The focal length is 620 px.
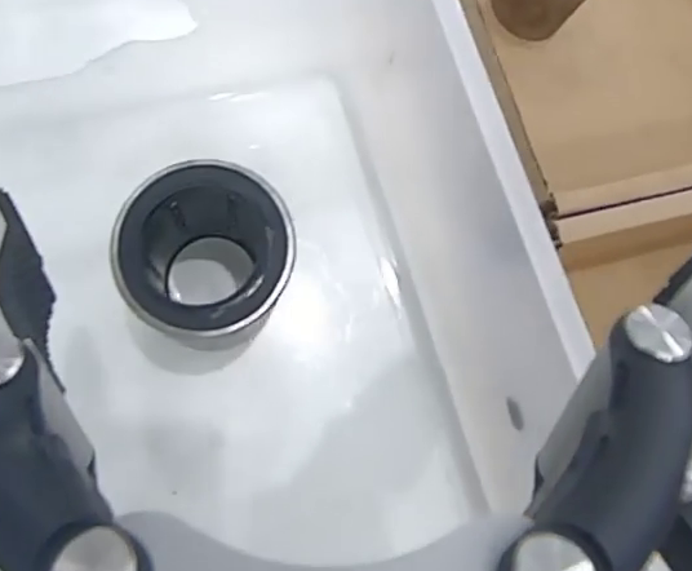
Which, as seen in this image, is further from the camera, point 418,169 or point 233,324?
point 418,169

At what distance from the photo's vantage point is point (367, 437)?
24.6 centimetres

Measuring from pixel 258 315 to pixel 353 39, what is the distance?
0.128 m

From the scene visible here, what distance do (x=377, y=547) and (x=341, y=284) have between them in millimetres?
94

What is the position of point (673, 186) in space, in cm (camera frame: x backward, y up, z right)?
(-20.4, 3.2, 10.9)

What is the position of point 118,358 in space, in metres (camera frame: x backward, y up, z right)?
(-0.236, -0.027, -0.085)

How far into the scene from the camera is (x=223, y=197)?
187 millimetres

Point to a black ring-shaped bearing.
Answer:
[205, 260]

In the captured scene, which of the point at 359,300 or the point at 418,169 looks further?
the point at 359,300

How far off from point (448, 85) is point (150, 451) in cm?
16.3

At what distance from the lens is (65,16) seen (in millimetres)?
179

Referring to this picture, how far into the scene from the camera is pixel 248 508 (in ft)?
0.776

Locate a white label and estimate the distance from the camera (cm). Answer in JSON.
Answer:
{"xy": [66, 21], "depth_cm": 18.2}

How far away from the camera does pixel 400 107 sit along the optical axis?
8.49 inches

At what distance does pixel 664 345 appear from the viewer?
0.286 feet

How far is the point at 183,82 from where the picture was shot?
242mm

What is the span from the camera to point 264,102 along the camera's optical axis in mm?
257

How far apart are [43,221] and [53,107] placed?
0.044m

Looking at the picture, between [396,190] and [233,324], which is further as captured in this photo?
[396,190]
